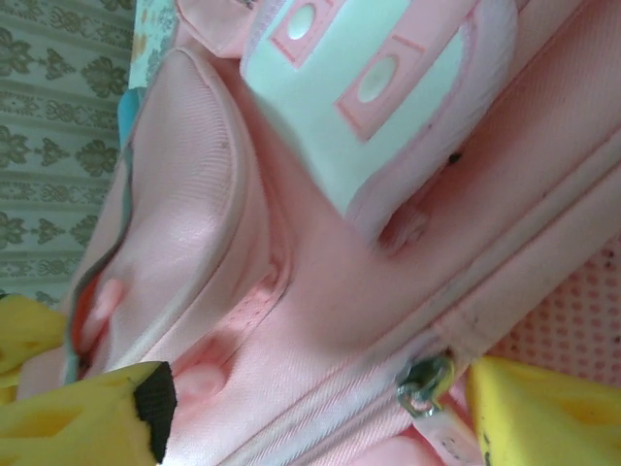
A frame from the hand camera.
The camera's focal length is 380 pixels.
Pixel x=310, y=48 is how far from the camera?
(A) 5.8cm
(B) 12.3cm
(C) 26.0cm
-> B
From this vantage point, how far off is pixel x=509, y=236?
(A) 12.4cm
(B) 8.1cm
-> B
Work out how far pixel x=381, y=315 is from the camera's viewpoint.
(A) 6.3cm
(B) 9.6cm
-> B
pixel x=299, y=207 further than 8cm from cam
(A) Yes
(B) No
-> A
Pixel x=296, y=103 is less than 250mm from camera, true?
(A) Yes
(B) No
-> A
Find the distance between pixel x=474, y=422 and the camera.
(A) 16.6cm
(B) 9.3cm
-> B
